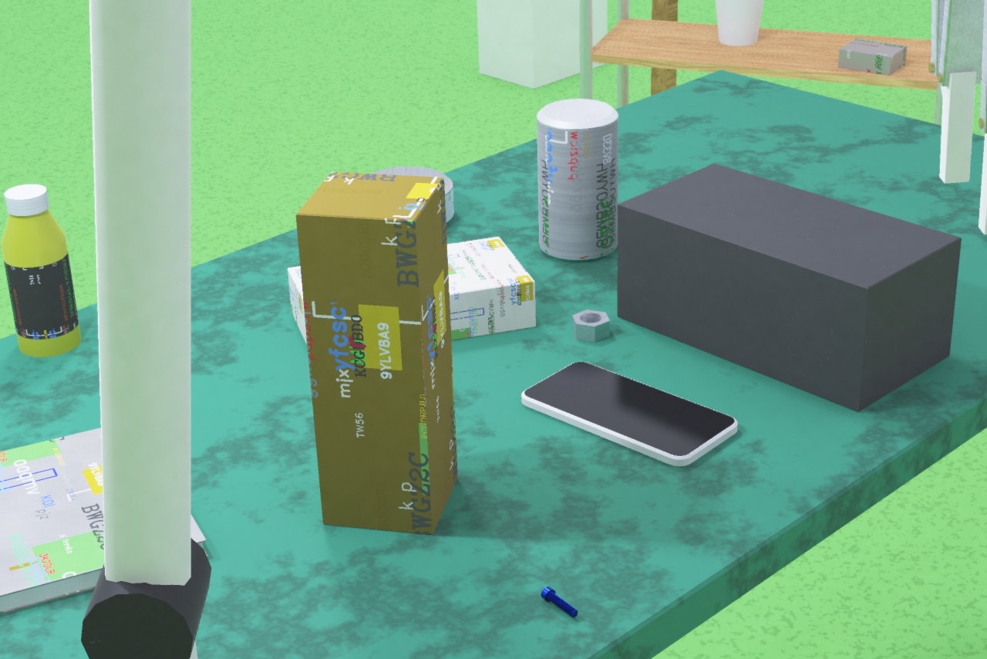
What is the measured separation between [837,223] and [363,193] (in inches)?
15.65

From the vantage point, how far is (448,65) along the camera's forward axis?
4.46 m

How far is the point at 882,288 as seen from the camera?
112.7cm

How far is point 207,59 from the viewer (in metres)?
4.58

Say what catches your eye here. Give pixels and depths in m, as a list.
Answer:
- box [379, 349]: 0.984 m
- nut [591, 326]: 1.258 m

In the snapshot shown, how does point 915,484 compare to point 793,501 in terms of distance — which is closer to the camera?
point 793,501

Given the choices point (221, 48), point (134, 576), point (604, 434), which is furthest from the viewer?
point (221, 48)

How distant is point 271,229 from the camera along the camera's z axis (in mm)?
3499

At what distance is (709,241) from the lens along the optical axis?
3.948 ft

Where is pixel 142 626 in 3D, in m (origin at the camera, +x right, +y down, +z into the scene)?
(-0.163, 0.137, 0.781)

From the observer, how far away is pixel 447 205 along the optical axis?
4.800 ft

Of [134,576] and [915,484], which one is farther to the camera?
[915,484]

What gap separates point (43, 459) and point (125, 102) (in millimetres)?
488

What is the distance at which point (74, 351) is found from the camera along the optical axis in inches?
50.23

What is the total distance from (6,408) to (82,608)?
26.7cm

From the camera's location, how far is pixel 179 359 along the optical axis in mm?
739

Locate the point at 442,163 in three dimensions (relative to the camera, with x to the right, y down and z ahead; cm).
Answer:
(-11.6, -37.7, 381.7)

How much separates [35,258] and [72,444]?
178 mm
